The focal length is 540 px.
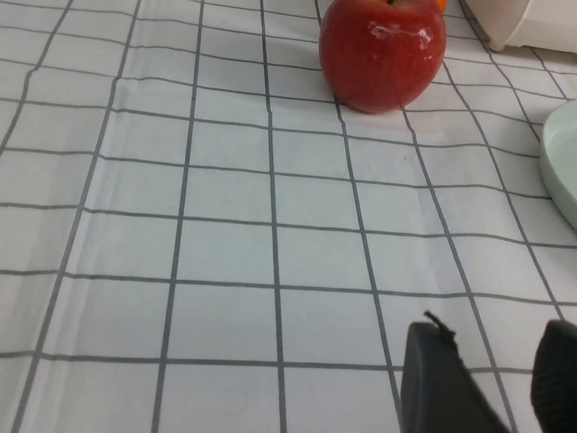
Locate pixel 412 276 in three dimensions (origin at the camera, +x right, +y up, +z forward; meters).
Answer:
(0.062, -0.031, 0.275)

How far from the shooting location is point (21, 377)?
0.663 ft

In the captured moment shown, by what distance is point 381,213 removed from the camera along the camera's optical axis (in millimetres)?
303

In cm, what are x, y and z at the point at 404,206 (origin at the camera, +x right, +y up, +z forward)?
(6.6, 0.6, 31.1)

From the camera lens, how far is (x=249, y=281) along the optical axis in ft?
0.83

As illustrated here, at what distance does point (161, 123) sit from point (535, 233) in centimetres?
22.7

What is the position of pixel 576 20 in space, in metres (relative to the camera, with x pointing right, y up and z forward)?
(0.223, 0.152, 0.428)

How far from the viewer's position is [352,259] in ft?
0.90

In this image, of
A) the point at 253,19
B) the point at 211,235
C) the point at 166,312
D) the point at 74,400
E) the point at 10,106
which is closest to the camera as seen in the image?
the point at 74,400

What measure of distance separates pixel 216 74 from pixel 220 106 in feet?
0.12

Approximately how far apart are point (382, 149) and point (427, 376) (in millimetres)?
263

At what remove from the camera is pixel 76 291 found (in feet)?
0.76

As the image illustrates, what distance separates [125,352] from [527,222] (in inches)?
9.29

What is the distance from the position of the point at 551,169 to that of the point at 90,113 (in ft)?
0.93

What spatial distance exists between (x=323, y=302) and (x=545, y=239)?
0.15 meters

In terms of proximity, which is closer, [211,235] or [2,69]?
[211,235]

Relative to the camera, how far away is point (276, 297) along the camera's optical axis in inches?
9.83

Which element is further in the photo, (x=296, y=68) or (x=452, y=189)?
(x=296, y=68)

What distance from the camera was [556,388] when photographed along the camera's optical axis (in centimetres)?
10.5

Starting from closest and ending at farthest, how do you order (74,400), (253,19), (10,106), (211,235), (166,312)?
(74,400)
(166,312)
(211,235)
(10,106)
(253,19)

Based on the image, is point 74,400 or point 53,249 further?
point 53,249

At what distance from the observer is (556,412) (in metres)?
0.10

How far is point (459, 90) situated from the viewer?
41.5 cm
